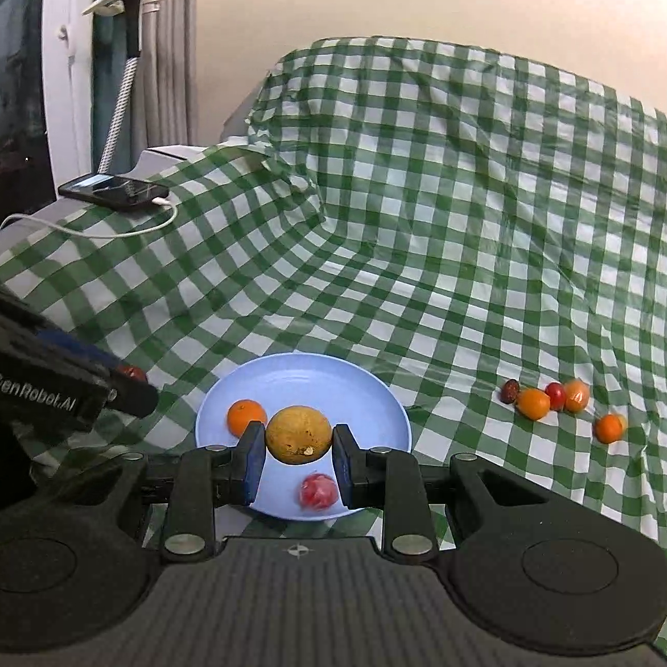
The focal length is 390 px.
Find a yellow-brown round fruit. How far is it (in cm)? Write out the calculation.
Pixel: (299, 434)
Opposite edges: (297, 464), (300, 406)
Span in pixels = √((300 − 297)² + (464 − 406)²) = 58 px
True span ≈ 2.2 cm
Depth = focal length × true span ÷ span in pixels = 390 × 2.2 ÷ 58 = 14.8 cm
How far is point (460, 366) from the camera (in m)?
0.462
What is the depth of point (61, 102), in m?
0.822
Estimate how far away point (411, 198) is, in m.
0.638
